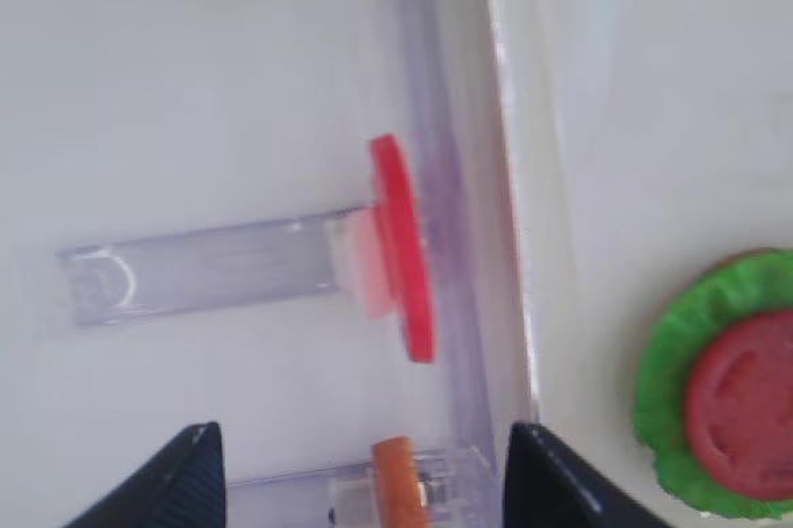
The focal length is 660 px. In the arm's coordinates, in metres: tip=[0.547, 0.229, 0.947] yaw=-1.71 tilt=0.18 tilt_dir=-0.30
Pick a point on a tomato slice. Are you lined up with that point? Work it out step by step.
Tomato slice: at (740, 386)
Going straight down, the gripper lands at: (348, 284)
Error right in the image ~ 0.159 m
Error up in the image ~ -0.039 m
Image right, in the arm's axes = (cos(yaw), sin(yaw)) = (cos(-1.71), sin(-1.71)) = (-0.139, -0.990)
Image up, in the arm's axes = (-sin(yaw), cos(yaw)) = (0.990, -0.139)
Move = error right * image right + error up * image up = 0.159 * (-0.139, -0.990) + (-0.039) * (0.990, -0.139) = (-0.061, -0.152) m
Target = tip + move = (0.547, 0.229) + (-0.061, -0.152) = (0.486, 0.077) m
Distance to move = sqrt((-0.061)**2 + (-0.152)**2) = 0.164 m
Lined up (within 0.02 m)? 0.164 >= 0.02, so no
